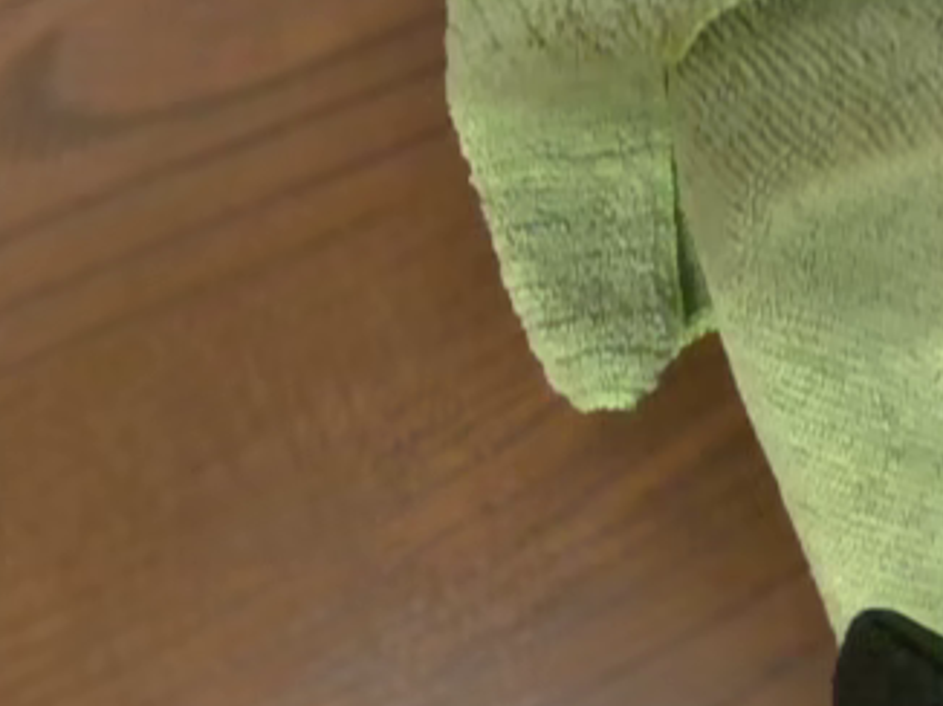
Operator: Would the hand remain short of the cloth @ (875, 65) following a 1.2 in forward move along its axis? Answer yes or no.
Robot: Yes
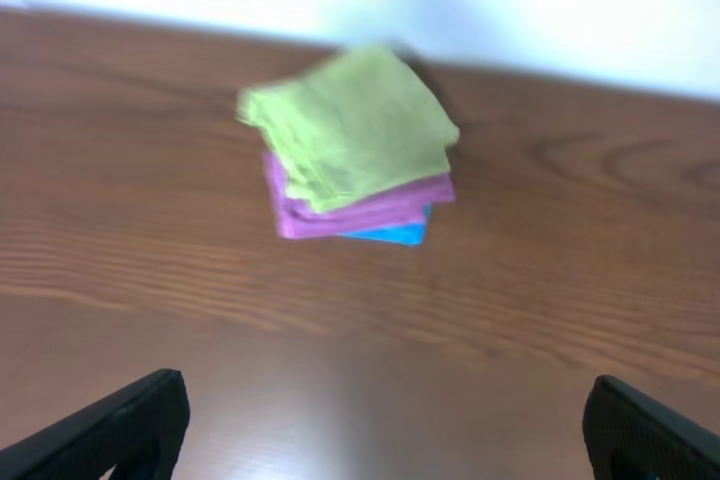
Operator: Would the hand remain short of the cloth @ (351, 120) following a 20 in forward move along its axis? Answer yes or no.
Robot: No
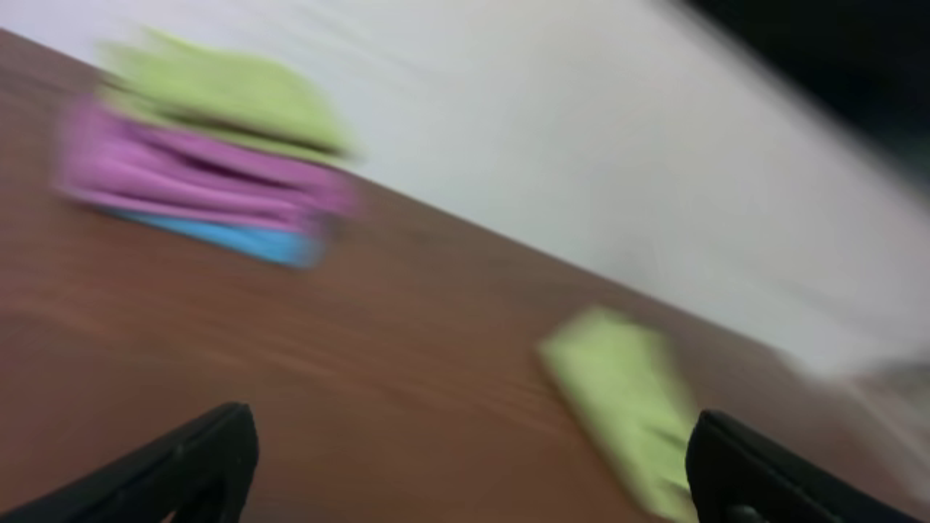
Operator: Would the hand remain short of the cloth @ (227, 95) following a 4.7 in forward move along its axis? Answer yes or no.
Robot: Yes
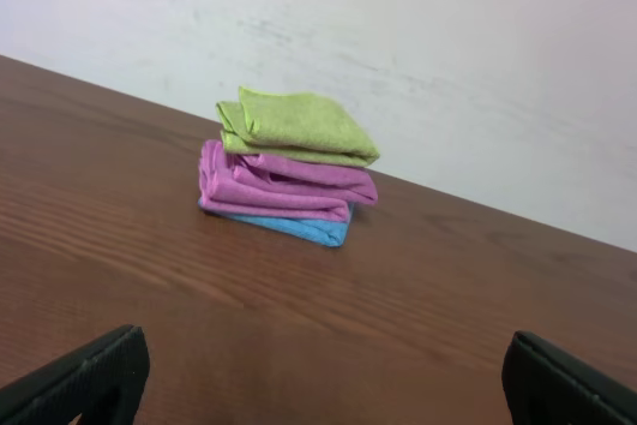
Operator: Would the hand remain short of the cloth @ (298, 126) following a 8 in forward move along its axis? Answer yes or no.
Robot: Yes
